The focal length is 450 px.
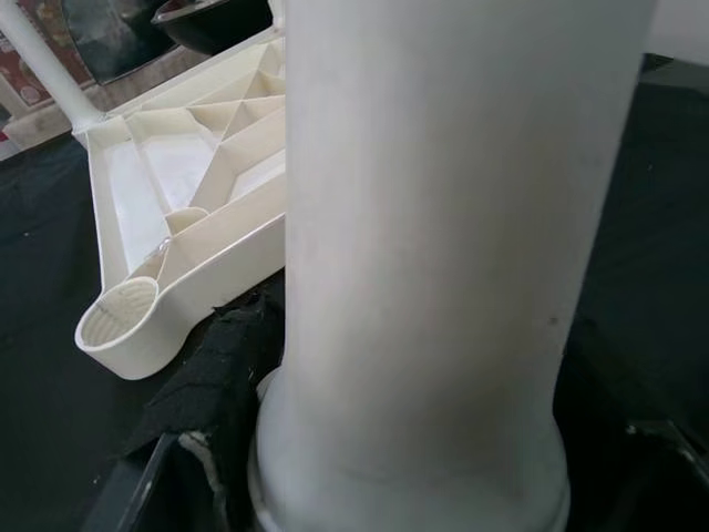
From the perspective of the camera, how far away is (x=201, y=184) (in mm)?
296

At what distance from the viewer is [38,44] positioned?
43.7 centimetres

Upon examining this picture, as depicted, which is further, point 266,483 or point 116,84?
point 116,84

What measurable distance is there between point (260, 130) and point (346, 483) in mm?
313

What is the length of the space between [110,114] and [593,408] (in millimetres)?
545

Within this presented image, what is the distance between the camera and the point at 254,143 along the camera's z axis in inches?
13.20

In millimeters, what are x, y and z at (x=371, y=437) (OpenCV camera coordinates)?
(2, 21, 55)

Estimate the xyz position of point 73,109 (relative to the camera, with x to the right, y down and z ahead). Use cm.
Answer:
(-29.4, -16.4, 46.6)

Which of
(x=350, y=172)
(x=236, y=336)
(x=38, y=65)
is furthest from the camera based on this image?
(x=38, y=65)

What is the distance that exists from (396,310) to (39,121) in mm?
920

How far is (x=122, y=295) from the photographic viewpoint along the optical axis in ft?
0.808

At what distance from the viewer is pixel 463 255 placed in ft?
0.180

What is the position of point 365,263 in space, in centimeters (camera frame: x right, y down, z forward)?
(0.1, 0.0, 5.5)

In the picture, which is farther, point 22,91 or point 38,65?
point 22,91

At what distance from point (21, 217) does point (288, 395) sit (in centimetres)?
53.0

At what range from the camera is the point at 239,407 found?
0.212ft

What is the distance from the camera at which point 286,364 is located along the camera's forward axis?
6.2cm

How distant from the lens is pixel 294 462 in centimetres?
5.9

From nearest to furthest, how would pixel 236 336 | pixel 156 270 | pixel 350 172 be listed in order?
pixel 350 172, pixel 236 336, pixel 156 270

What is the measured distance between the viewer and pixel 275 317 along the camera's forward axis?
89 mm

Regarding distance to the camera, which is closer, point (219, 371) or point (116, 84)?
point (219, 371)

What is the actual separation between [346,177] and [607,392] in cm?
4.6

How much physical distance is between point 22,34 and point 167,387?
524mm
